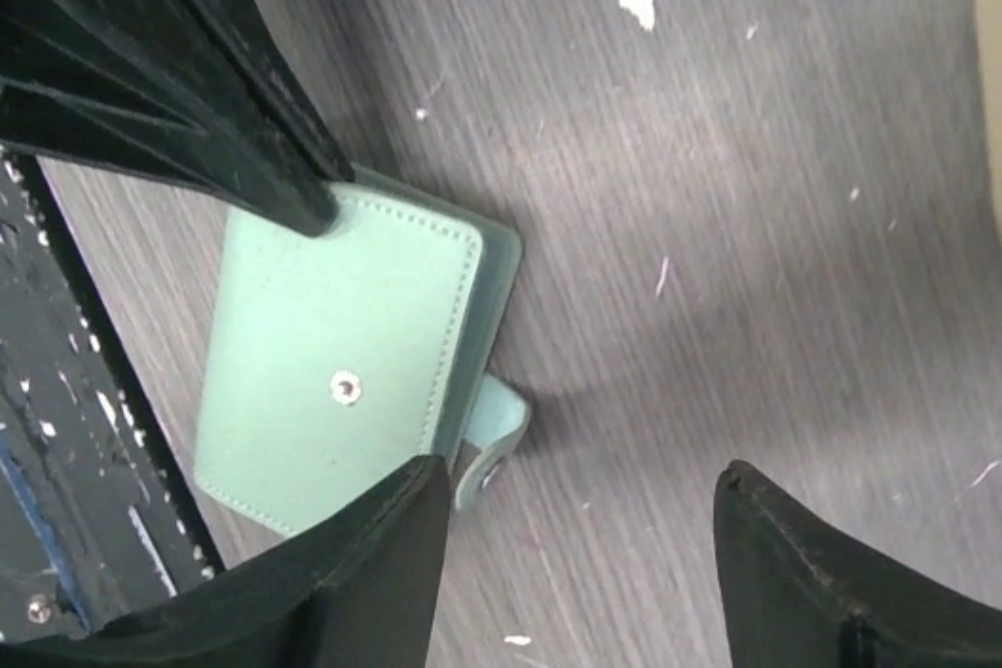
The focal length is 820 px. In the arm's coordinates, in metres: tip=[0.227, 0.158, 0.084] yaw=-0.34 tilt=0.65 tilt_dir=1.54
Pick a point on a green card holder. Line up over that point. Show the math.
Green card holder: at (352, 388)
Spot straight below the gripper: (644, 376)
Gap right in the image ≈ -0.074 m
Gap up in the image ≈ -0.002 m
Image right, in the arm's axes = (cos(yaw), sin(yaw)) = (cos(-0.34), sin(-0.34)) = (0.943, -0.333)
Image up, in the arm's axes = (-sin(yaw), cos(yaw)) = (0.333, 0.943)
Move = gap right * image right + gap up * image up = -0.074 * (0.943, -0.333) + (-0.002) * (0.333, 0.943) = (-0.070, 0.023) m
Goal = tip + move = (0.227, 0.158) + (-0.070, 0.023) = (0.157, 0.181) m
Length of the move = sqrt((-0.070)^2 + 0.023^2) = 0.074 m
Lined up before the move (within 0.02 m)? 0.074 >= 0.02, so no
